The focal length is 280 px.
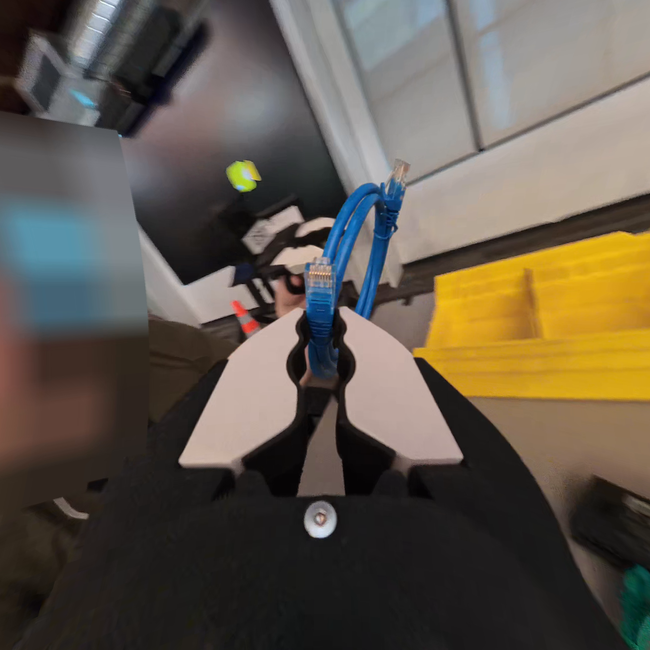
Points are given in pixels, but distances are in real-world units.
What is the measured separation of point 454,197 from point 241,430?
113.63 inches

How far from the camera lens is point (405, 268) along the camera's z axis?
2.965 meters

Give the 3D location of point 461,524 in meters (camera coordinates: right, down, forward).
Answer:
(0.024, 0.036, 0.049)

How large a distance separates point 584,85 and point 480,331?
2579 mm

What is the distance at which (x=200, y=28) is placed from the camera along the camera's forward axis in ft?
3.899

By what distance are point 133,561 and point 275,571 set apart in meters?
0.023

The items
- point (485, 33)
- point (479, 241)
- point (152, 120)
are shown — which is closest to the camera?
point (152, 120)

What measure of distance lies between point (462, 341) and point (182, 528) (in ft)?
1.705

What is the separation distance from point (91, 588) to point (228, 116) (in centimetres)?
170.9

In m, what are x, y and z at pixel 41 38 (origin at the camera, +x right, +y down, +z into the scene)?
(-1.996, -2.015, 1.958)

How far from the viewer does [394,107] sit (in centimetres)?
232.5

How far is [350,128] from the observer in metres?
2.445

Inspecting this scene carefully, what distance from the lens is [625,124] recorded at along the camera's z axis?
1.848m

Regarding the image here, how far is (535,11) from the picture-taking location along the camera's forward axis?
1789mm

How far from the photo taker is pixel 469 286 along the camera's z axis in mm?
493

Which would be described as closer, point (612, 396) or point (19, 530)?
point (19, 530)

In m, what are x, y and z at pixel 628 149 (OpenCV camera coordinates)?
(2.077, -1.202, 1.901)

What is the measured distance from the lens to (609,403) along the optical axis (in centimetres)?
30.4

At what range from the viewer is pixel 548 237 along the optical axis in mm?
2153

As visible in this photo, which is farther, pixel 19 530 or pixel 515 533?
pixel 19 530

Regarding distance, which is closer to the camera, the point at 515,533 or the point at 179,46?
the point at 515,533

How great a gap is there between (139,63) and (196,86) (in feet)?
1.279

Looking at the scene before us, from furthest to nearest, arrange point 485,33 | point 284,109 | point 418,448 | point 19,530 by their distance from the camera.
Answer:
point 485,33, point 284,109, point 19,530, point 418,448
